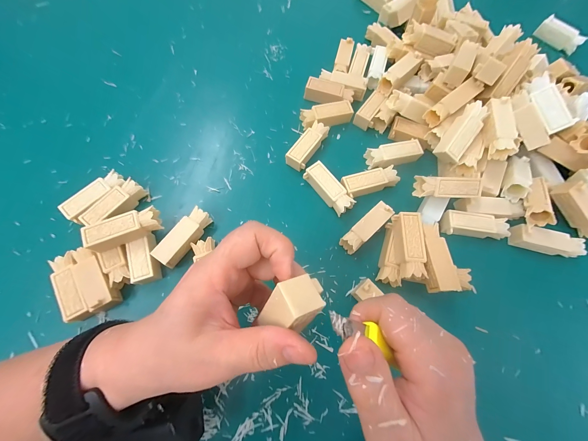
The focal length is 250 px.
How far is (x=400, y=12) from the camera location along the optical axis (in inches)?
13.49

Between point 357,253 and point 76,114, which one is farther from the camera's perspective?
point 76,114

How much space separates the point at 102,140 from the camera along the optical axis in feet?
0.95

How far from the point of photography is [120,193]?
248mm

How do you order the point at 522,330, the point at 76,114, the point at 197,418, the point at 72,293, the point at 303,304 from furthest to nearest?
the point at 76,114
the point at 522,330
the point at 72,293
the point at 197,418
the point at 303,304

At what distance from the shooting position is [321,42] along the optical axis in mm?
364

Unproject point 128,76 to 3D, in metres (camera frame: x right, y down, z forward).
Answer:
(-0.219, -0.190, 0.327)

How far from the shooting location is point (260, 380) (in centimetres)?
21.7

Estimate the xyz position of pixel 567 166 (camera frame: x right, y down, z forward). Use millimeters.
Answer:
(301, -60, 273)

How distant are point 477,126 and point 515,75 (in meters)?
0.08

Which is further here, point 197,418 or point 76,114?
point 76,114

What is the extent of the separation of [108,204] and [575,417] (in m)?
0.47

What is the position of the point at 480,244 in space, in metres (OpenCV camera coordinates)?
(0.200, 0.026, 0.265)

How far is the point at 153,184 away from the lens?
277mm

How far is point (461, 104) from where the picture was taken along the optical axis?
0.866 ft

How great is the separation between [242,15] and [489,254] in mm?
458

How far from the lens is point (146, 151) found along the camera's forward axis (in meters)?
0.29

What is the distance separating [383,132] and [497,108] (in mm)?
112

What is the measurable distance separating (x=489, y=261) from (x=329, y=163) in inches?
7.82

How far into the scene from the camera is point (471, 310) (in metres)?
0.25

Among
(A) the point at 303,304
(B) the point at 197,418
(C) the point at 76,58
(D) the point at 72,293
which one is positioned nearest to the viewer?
(A) the point at 303,304

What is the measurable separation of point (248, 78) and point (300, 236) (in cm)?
22.9

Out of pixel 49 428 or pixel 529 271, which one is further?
pixel 529 271
